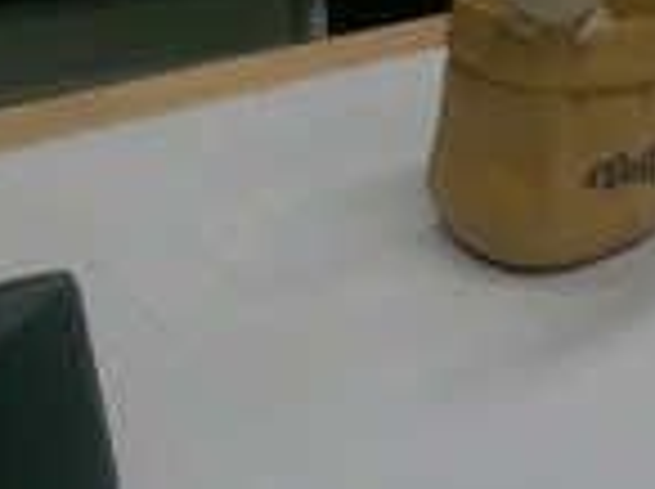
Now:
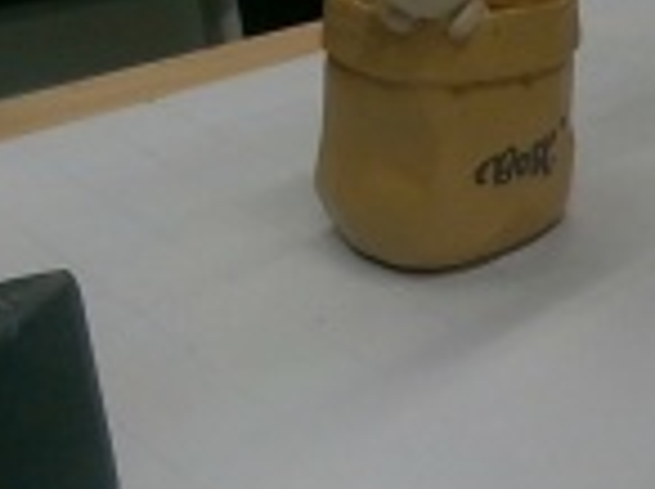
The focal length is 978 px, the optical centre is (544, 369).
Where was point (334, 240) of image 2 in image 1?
[441, 234]
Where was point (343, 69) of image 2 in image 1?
[464, 70]
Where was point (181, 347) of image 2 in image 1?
[297, 330]
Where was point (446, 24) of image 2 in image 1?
[571, 32]
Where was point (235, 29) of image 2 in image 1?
[321, 21]
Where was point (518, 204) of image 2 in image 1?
[624, 209]
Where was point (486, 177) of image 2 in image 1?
[597, 181]
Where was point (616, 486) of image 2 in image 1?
out of view
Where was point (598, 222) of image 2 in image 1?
out of view
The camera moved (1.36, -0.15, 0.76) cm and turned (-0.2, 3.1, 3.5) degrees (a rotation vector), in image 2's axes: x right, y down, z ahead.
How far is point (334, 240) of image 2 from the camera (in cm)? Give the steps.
Same point in image 1: (441, 234)
Lens distortion: small
Corrected for the turn = (441, 234) rotated by (0.2, -3.1, -3.5) degrees = (379, 238)
Disparity in x = 379 − 334 = 45 px
Pixels from centre = 379 − 544 = -165 px
Depth = (focal length × move right − pixels from centre × move ahead) ÷ disparity = (978 × 1.36 − (-165) × 0.76) ÷ 45 = (1330.08 − (-125.4)) ÷ 45 = 1455.48 ÷ 45 = 32.3 cm
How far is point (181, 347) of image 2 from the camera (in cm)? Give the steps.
Same point in image 1: (297, 330)
Lens distortion: small
Corrected for the turn = (297, 330) rotated by (0.2, -3.1, -3.5) degrees = (238, 343)
Disparity in x = 238 − 181 = 57 px
Pixels from centre = 238 − 544 = -306 px
Depth = (focal length × move right − pixels from centre × move ahead) ÷ disparity = (978 × 1.36 − (-306) × 0.76) ÷ 57 = (1330.08 − (-232.56)) ÷ 57 = 1562.64 ÷ 57 = 27.4 cm
